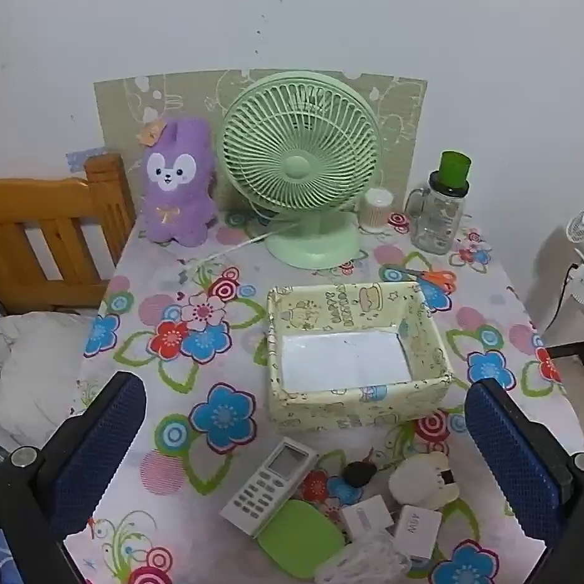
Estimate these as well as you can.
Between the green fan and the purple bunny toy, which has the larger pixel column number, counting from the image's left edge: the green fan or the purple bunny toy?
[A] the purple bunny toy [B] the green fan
[B] the green fan
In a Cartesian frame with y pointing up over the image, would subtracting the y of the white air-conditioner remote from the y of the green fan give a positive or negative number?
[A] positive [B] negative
[A] positive
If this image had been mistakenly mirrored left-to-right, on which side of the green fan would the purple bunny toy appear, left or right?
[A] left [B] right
[B] right
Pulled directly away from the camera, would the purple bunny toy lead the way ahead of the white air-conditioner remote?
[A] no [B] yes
[B] yes
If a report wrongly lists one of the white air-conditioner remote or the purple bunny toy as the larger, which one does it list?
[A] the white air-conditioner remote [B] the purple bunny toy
[A] the white air-conditioner remote
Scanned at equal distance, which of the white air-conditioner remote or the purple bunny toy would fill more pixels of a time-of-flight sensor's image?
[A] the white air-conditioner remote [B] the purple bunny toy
[B] the purple bunny toy
